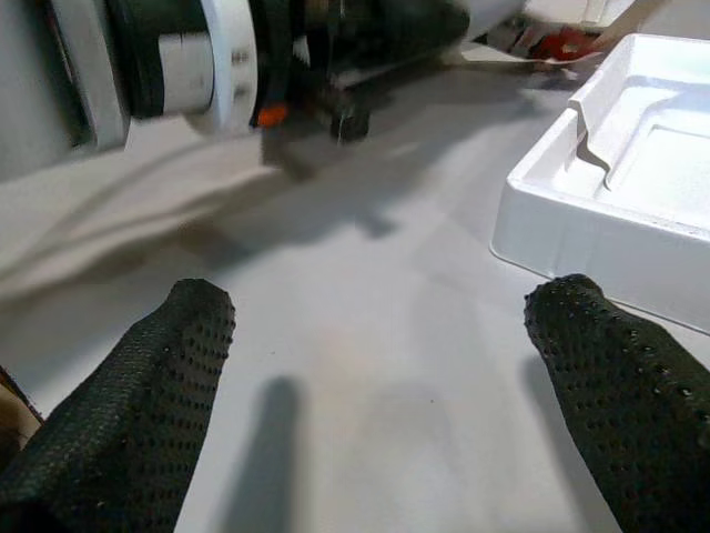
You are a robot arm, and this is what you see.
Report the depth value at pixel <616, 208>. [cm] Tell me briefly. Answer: From the lens, pixel <616, 208> is about 13.0 cm away.
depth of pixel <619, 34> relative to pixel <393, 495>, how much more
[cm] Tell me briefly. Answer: The additional distance from the camera to pixel <619, 34>, beyond pixel <393, 495>, is 15.2 cm.
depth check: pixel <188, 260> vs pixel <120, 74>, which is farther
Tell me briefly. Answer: For pixel <188, 260> versus pixel <120, 74>, the deeper object is pixel <188, 260>.
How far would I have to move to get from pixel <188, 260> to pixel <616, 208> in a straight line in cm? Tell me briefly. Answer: The direct distance between pixel <188, 260> and pixel <616, 208> works out to 15.2 cm.
